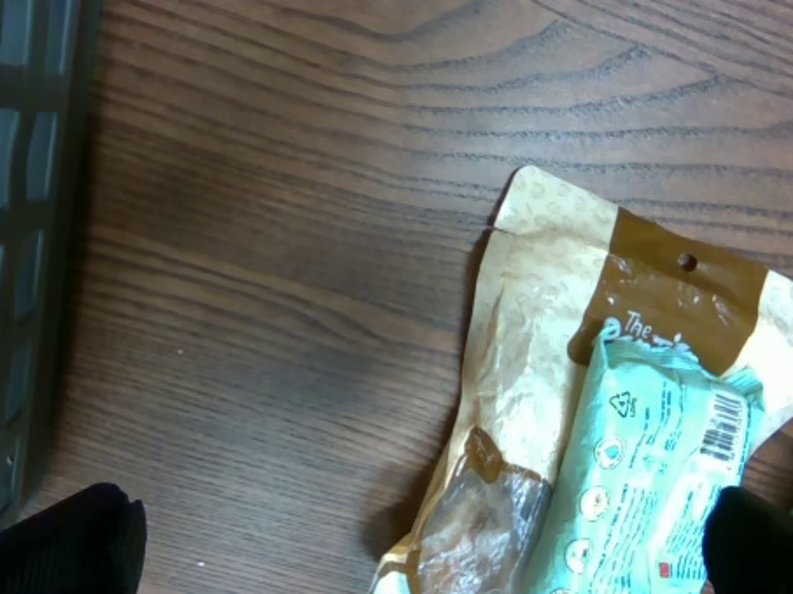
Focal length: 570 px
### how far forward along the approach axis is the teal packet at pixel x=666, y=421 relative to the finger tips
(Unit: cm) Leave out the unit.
9.7

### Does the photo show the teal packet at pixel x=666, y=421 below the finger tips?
no

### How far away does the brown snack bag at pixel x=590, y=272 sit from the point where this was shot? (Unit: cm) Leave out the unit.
21.4

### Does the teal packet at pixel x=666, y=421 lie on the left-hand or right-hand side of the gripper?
right

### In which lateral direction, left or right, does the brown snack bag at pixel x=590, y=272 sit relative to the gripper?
right

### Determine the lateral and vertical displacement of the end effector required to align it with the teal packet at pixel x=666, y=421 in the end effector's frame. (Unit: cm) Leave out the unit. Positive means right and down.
9.5, 5.2

